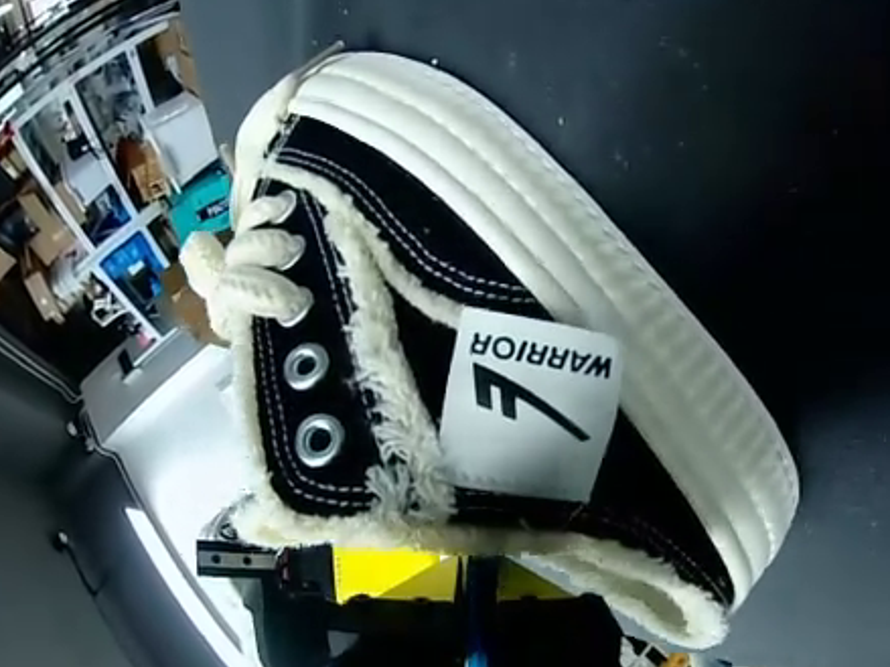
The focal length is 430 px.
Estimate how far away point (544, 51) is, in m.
0.076
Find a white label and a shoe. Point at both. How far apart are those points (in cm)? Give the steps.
White label: pixel (532, 392), depth ≈ 8.3 cm
Shoe: pixel (406, 219), depth ≈ 9.6 cm
Gap across the image ≈ 5.0 cm
Depth gap = 9.6 - 8.3 = 1.3 cm
Straight-line distance = sqrt(gap across the image^2 + depth gap^2) = sqrt(5.0^2 + 1.3^2) = 5.2 cm
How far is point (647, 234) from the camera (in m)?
0.093
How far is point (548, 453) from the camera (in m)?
0.081
